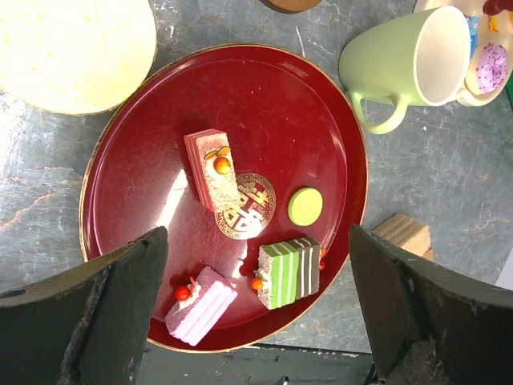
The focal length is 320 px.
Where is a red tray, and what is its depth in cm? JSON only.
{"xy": [287, 119], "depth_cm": 32.3}
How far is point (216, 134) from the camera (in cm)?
25.2
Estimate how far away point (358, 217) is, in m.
0.384
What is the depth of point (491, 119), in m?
0.538
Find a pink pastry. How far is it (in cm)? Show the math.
Location: (191, 318)
Opposite edges: (175, 337), (223, 277)
Apparent span = sqrt((223 - 175)**2 + (337 - 277)**2) = 77 px
True span ~ 6.8 cm
Depth = focal length * true span / apparent span = 320 * 6.8 / 77 = 28.3 cm
